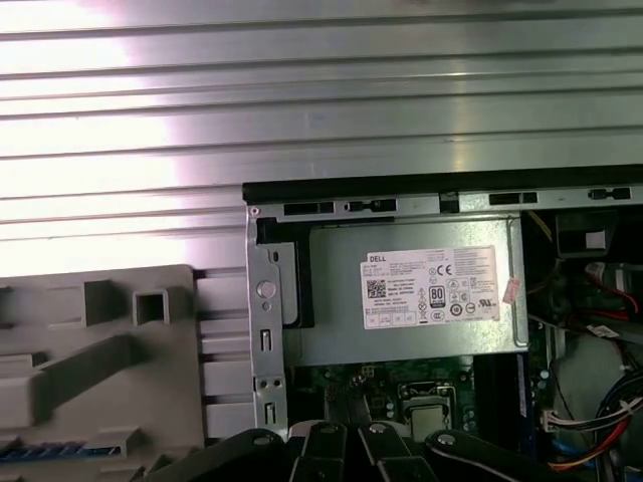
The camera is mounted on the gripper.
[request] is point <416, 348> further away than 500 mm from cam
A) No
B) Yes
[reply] A) No
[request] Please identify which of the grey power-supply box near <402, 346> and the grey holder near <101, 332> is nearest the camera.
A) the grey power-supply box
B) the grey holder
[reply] A) the grey power-supply box
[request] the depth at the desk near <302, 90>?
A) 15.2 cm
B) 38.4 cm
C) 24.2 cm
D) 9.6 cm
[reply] B) 38.4 cm
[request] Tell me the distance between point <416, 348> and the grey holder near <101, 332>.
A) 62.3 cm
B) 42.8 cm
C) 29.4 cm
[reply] C) 29.4 cm
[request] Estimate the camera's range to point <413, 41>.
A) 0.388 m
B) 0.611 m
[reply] A) 0.388 m
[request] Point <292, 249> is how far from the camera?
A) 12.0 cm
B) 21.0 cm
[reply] B) 21.0 cm
